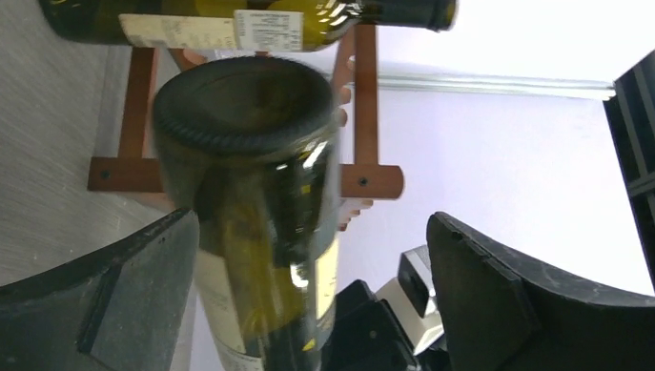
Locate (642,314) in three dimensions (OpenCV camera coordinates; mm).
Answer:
(38, 16, 51)

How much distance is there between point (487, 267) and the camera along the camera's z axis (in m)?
0.096

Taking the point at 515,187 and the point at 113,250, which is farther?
the point at 515,187

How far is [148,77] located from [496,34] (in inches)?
28.42

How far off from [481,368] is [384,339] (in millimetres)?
218

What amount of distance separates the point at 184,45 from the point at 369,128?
165 mm

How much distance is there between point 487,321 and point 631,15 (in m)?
0.947

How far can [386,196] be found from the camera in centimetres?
34.7

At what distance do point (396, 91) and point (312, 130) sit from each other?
863 millimetres

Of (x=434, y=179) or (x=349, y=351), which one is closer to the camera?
(x=349, y=351)

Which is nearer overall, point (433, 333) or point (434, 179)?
point (433, 333)

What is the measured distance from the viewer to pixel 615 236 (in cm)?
89.8

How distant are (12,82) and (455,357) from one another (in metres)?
0.285

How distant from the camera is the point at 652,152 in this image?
84.65 inches

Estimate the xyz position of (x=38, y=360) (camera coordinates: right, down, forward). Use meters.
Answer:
(-0.048, 0.029, 0.067)

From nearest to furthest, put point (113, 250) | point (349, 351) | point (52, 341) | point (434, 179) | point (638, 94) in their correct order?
point (52, 341), point (113, 250), point (349, 351), point (434, 179), point (638, 94)

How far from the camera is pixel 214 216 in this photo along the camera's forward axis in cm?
15.7

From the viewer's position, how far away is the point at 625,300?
68mm

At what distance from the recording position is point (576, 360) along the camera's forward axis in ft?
0.207

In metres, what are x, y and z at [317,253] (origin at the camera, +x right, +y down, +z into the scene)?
(-0.005, 0.029, 0.180)

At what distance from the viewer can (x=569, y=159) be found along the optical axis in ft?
3.109

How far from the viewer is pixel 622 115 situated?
228.7 centimetres

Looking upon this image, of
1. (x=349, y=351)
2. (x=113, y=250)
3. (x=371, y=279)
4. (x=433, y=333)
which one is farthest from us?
(x=371, y=279)
